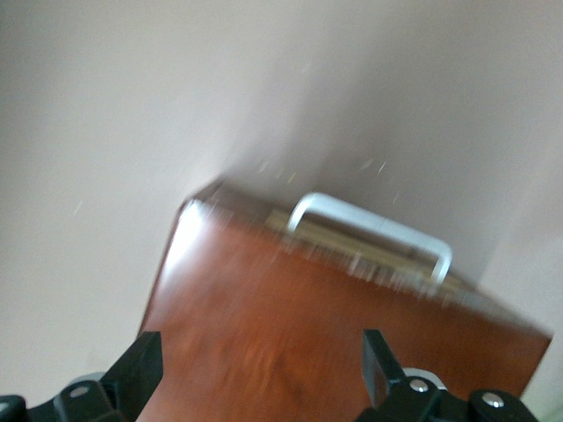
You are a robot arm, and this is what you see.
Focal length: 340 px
(1) Kindly provide the distance between the point at (525, 356) and the white bar handle at (373, 221). Answer in millimetres. Digits only. (Use "can't see it" if it's out of view.)
Solution: 178
